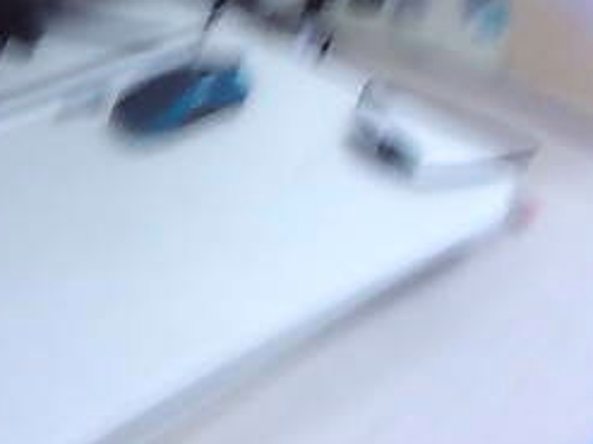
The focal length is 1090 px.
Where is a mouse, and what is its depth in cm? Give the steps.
Location: (195, 92)
Opposite edges: (116, 124), (243, 72)
Size in pixels = √((243 - 116)² + (124 - 72)²) = 137 px
Real size ≈ 9.5 cm
Depth = focal length × real size / size in pixels = 1090 × 9.5 / 137 = 75.6 cm
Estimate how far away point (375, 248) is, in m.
0.661
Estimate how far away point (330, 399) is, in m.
0.630
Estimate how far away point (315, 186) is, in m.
0.715
